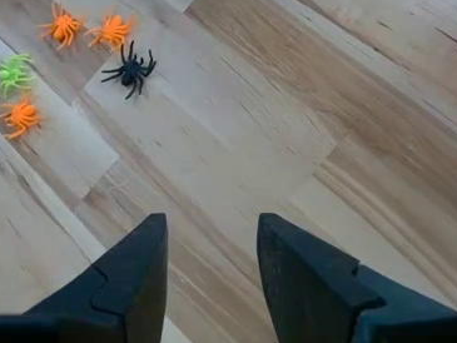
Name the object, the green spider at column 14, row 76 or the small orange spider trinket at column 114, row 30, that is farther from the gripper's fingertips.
the green spider
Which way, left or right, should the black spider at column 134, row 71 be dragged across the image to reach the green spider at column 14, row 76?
left
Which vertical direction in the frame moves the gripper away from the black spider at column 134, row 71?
down
